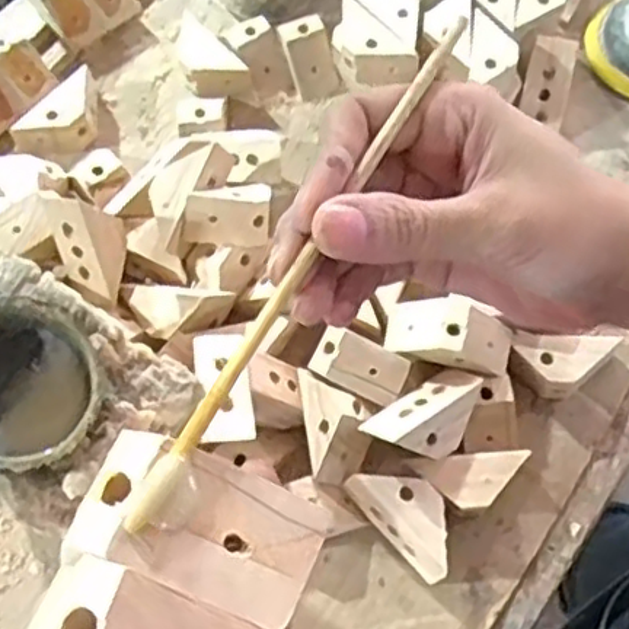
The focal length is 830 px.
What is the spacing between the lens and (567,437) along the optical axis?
58.5 cm

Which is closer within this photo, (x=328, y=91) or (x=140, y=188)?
(x=140, y=188)

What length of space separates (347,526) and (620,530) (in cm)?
31.9

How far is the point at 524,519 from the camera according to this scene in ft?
1.839

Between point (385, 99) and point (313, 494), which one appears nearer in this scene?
point (385, 99)

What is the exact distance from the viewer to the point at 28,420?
428 mm

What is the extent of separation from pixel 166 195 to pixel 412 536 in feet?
0.961

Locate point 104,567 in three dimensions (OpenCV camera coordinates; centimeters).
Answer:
(-5.2, 6.2, 20.3)

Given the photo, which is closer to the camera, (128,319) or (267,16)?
(128,319)

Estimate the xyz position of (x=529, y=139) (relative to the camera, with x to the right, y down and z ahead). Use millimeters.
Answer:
(69, -56, 270)

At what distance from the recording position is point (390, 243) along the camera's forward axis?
0.248 metres

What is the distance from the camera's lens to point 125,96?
74.0cm

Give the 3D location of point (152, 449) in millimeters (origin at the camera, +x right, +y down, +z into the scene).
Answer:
(-43, 36, 219)

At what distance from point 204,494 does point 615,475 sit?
437 millimetres

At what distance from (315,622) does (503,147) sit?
365mm

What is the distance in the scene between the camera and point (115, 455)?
0.225 metres

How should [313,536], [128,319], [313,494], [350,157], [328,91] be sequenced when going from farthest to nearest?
[328,91] > [128,319] > [313,494] > [350,157] > [313,536]

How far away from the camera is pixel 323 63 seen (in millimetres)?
711

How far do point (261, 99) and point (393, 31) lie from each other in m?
0.133

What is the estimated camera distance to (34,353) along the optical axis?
0.443 meters

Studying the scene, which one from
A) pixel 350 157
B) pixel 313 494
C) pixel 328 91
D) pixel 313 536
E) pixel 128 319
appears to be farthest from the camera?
pixel 328 91

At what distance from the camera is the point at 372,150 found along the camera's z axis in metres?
0.257

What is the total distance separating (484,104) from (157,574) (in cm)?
17.6
